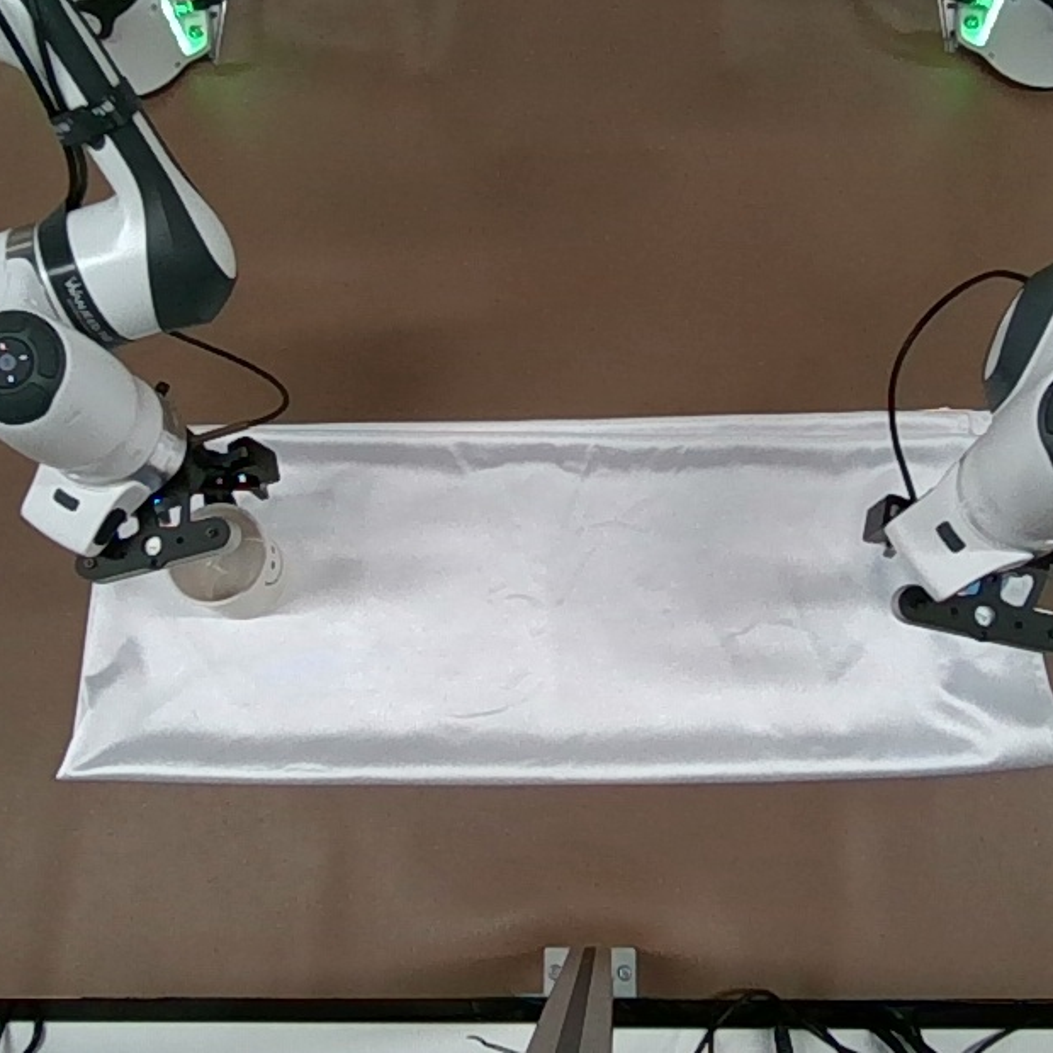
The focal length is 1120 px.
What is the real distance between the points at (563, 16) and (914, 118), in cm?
41.5
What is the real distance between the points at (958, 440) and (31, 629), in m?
0.910
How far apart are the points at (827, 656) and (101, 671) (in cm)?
67.1
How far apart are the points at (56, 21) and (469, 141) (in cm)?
59.9
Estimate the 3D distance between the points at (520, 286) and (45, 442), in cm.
58.5
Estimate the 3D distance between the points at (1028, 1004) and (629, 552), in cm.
51.3
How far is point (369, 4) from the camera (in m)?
1.313
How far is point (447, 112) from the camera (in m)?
1.255
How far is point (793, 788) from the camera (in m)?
1.000
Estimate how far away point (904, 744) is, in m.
0.999
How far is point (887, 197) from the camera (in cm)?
120.9
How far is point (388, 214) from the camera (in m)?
1.209
